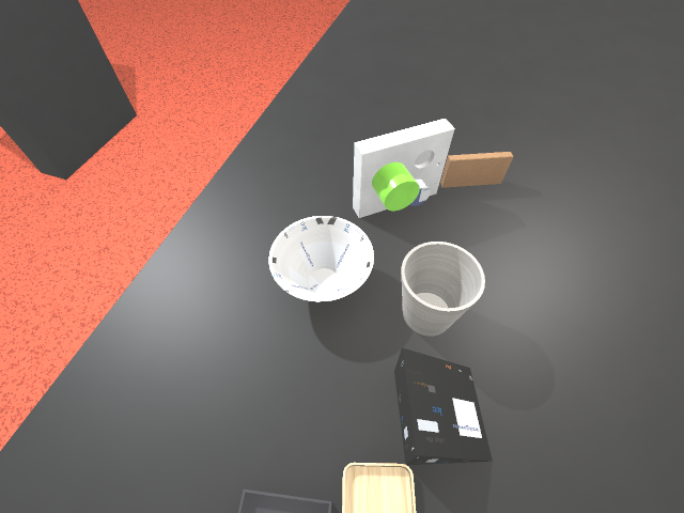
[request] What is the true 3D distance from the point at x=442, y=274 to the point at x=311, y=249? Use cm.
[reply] 14 cm
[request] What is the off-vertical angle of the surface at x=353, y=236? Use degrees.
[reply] 31°
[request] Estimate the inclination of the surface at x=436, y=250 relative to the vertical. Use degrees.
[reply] 9°
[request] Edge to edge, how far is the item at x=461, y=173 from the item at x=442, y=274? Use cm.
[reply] 16 cm
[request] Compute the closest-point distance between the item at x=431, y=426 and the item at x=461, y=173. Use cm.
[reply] 24 cm
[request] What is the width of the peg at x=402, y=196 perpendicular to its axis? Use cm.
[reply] 4 cm
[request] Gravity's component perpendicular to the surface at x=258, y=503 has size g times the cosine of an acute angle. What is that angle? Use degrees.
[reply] 0°
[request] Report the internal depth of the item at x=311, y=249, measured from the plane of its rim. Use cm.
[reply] 5 cm
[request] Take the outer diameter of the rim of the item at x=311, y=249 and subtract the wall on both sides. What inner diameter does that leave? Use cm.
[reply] 10 cm
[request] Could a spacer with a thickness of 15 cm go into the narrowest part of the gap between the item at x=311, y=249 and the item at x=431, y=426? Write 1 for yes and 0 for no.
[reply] 0
